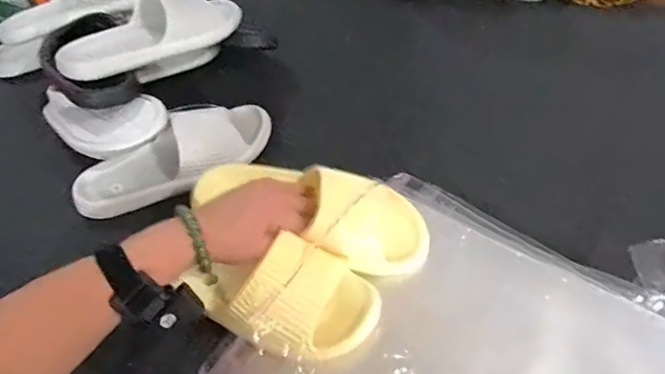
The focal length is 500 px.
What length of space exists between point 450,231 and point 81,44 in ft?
1.748

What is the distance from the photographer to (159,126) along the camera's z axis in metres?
0.605

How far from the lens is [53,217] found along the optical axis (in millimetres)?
1190

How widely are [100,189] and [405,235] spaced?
1.257ft

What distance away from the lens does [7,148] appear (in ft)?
3.453

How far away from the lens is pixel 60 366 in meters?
0.392

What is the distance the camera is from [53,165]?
44.03 inches

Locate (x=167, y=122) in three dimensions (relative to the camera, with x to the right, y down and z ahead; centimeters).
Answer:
(-20.5, -8.0, 62.4)

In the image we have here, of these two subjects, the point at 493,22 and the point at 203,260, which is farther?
the point at 493,22

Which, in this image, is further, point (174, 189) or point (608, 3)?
point (608, 3)

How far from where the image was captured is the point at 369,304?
0.479 m

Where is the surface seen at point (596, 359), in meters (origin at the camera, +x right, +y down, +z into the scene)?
(0.238, 0.156, 0.449)

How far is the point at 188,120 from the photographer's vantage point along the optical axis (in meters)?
0.637

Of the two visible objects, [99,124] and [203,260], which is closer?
[203,260]

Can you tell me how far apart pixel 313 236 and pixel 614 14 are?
71.4 cm

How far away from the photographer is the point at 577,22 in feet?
2.768

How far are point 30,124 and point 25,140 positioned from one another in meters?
0.044

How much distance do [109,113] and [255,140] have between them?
0.184 metres

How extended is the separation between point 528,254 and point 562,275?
0.040 metres

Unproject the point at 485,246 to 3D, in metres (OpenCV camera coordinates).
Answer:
(0.164, 0.064, 0.536)

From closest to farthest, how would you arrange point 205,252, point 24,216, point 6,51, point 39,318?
1. point 39,318
2. point 205,252
3. point 6,51
4. point 24,216

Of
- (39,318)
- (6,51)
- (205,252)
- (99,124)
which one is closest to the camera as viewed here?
(39,318)

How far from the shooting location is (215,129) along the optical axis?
0.649 meters
